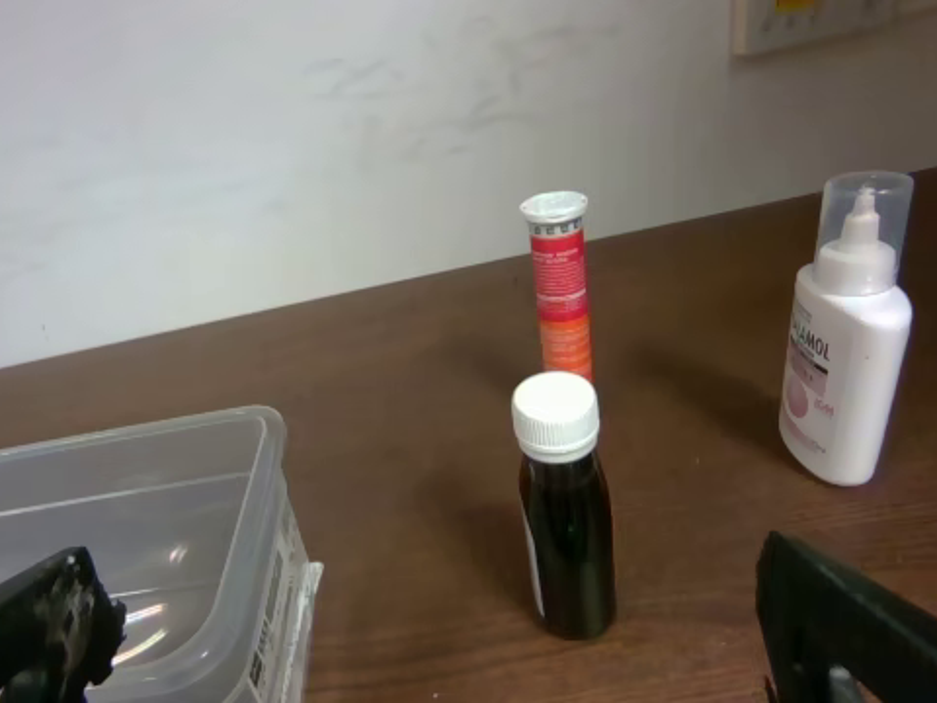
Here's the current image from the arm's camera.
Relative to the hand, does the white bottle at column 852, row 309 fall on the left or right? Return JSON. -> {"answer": "right"}
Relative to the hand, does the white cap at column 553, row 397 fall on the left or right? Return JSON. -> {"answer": "right"}
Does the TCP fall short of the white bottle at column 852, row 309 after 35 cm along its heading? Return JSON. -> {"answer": false}
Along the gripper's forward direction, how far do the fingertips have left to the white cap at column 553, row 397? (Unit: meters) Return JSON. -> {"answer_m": 0.123}
